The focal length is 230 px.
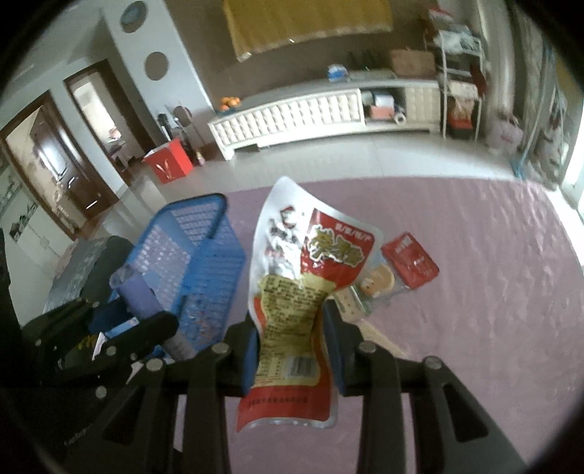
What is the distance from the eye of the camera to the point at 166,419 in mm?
46

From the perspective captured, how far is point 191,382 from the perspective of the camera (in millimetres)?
55

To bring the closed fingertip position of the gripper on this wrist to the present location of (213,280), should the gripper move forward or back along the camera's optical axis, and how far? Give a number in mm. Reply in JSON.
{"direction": "forward", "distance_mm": 165}

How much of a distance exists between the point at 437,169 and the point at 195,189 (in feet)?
5.51

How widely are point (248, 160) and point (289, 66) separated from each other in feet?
2.76

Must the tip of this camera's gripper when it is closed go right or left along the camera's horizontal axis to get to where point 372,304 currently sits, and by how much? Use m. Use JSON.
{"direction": "right", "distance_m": 0.107}

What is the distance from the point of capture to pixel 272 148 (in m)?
1.59

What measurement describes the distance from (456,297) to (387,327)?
112mm

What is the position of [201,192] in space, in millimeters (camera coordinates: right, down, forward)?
(-669, -412, 1519)

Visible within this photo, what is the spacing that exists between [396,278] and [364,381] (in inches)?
10.16

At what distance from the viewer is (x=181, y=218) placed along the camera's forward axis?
0.38 m

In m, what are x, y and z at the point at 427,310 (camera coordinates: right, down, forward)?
(0.180, 0.083, 0.250)

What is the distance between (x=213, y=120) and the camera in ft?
4.73

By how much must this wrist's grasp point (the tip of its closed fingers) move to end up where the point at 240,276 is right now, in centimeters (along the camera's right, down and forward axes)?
(-9.0, 1.1, 24.3)

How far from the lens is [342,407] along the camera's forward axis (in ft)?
0.69

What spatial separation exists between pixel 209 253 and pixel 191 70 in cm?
198.1

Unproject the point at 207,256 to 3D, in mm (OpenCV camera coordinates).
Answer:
(-109, 11, 272)

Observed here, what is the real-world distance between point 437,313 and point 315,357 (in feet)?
0.75

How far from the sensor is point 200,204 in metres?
0.34

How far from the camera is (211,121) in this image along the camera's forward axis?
143.8cm

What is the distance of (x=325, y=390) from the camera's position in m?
0.10

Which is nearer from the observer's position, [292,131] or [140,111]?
[292,131]

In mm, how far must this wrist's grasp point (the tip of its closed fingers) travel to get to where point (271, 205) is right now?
64

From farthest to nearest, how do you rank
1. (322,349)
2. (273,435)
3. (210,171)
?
1. (210,171)
2. (273,435)
3. (322,349)

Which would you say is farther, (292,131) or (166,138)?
(166,138)

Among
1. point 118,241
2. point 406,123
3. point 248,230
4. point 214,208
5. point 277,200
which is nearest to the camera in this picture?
point 277,200

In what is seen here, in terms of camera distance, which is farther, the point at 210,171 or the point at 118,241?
the point at 210,171
